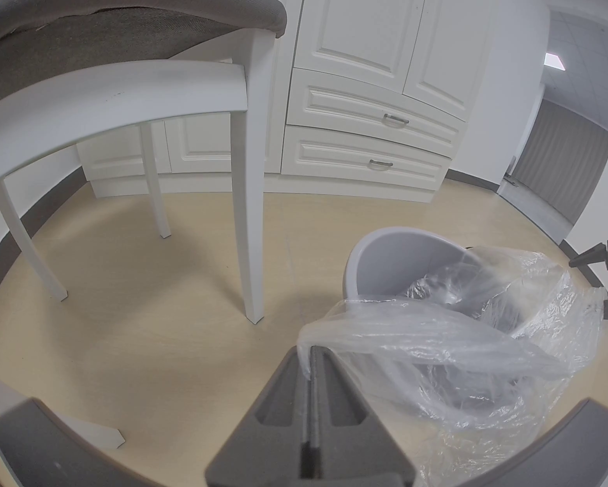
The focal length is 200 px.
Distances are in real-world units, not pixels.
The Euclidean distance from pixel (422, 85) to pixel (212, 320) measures 97.9 cm.
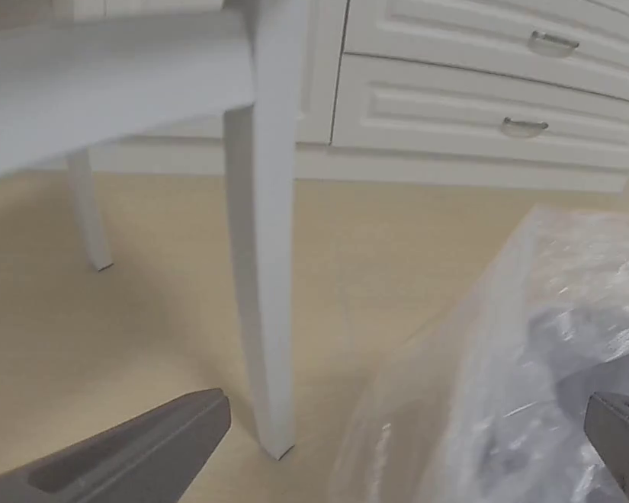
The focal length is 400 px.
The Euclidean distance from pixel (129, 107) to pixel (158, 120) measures 1.2 cm.
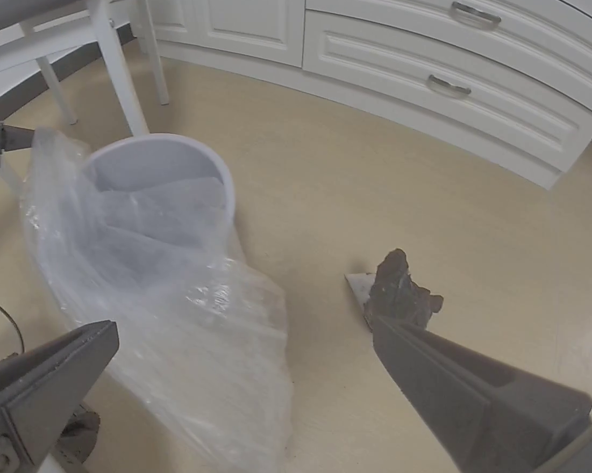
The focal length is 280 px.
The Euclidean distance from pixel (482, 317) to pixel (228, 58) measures 100.2 cm.
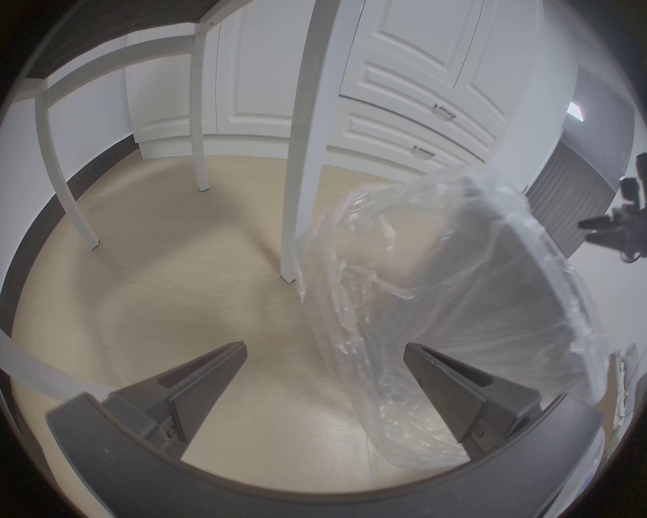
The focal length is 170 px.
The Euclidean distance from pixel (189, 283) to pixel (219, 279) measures 5.3 cm.
